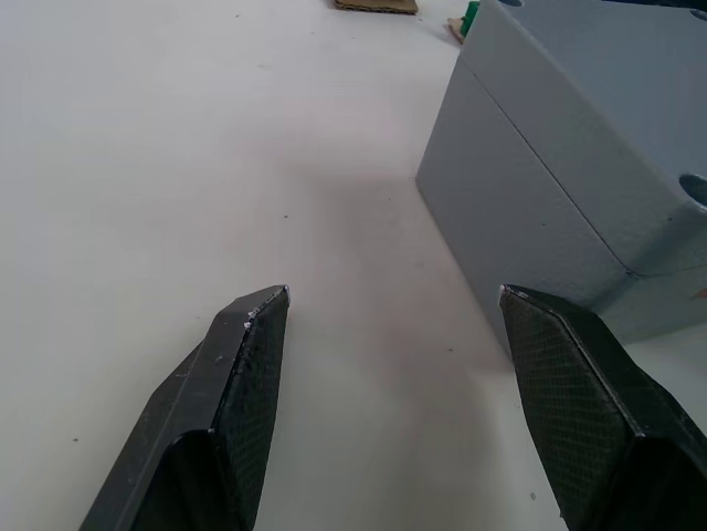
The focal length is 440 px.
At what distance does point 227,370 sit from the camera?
62 millimetres

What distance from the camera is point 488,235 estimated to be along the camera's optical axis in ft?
0.362

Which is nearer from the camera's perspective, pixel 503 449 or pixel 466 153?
pixel 503 449

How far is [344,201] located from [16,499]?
0.331ft

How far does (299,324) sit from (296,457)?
1.20 inches

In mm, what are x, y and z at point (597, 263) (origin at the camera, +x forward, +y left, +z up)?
(82, -46, 0)

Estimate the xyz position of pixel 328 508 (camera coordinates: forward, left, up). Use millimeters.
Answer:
(81, 5, -46)

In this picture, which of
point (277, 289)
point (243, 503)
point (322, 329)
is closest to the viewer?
point (243, 503)

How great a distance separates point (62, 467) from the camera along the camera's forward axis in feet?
0.263

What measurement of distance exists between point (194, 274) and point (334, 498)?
0.200 feet

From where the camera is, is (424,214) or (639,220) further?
(424,214)

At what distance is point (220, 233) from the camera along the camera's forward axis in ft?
0.384

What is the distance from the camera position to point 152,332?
0.098 metres

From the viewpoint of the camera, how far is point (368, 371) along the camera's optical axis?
0.331ft

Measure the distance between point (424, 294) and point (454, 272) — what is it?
1.3cm

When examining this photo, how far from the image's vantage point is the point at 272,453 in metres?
0.086

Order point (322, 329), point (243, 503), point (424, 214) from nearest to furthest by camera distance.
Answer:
point (243, 503), point (322, 329), point (424, 214)

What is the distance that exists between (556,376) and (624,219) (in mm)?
30

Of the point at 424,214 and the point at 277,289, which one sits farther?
the point at 424,214

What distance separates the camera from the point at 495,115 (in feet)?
0.335

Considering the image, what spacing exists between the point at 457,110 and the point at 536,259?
0.045 m

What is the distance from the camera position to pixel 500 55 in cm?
9.3

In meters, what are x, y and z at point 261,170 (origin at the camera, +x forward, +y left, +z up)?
(0.135, 0.029, 0.028)
